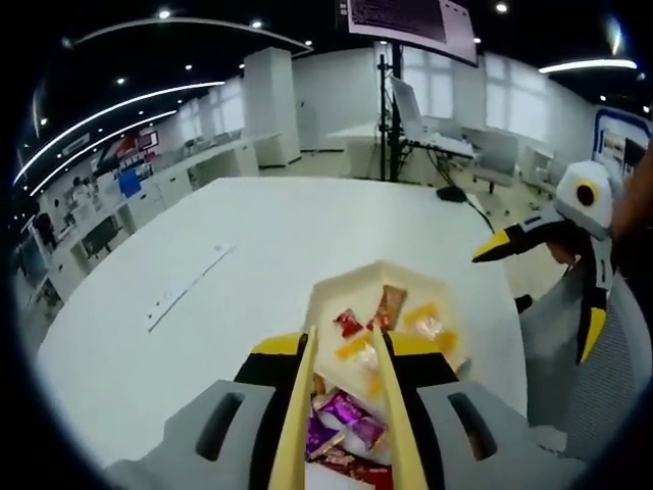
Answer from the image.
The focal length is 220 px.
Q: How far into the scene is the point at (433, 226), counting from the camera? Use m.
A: 0.472m
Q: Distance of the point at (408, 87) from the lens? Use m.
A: 0.744m
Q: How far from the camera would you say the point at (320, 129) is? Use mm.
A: 4241mm
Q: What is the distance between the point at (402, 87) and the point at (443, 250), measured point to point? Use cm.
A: 70.2cm
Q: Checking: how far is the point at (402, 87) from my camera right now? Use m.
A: 0.682m
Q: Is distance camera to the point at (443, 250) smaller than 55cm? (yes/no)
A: Yes
